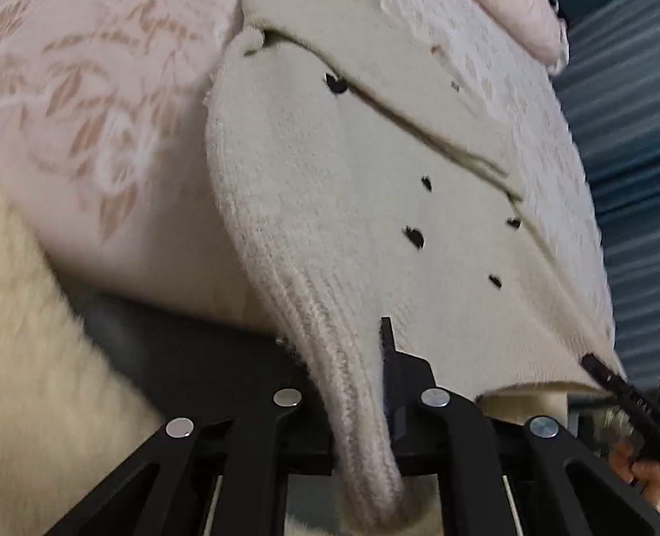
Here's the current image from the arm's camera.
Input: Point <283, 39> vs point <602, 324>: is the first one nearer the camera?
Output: Yep.
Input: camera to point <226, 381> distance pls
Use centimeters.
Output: 24.9
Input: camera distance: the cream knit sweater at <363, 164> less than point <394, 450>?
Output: Nope.
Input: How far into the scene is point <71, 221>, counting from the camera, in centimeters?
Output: 17.2
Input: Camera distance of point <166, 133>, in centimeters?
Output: 21.5
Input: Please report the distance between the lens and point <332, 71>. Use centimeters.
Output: 28.3
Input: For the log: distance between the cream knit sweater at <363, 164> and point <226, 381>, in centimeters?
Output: 20.8
